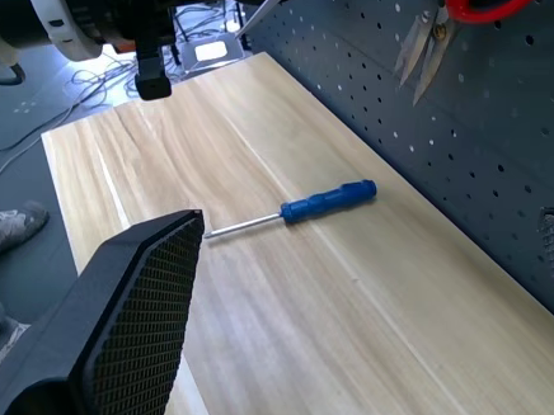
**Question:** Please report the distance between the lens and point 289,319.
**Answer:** 38.1 cm

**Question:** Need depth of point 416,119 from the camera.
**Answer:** 40.5 cm

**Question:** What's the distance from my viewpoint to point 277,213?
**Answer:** 44.5 cm

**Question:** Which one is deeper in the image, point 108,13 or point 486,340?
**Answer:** Point 486,340

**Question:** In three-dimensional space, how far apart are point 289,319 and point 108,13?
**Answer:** 24.5 cm

